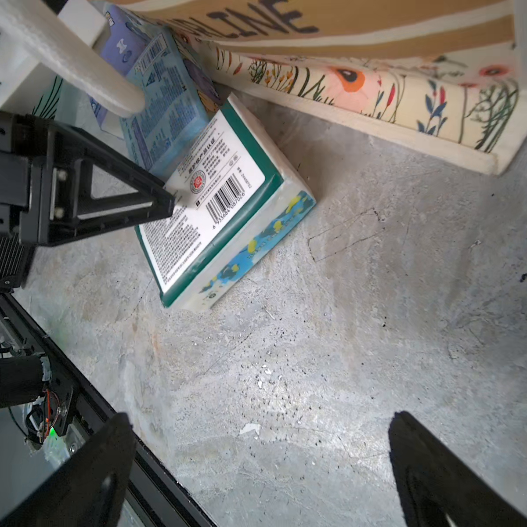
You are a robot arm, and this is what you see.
how much further forward from fingertips to the light blue pack at (164, 114)
Measure in inches. 9.5
In the end effector's frame, what is the left/right and up/down move toward the light blue pack at (164, 114) (inches)? 3.4 left, then 3.1 up
which way to nudge the arm for the green tissue pack at (218, 214), left or right left
distance camera the green tissue pack at (218, 214)
Measure in inches. 8.5
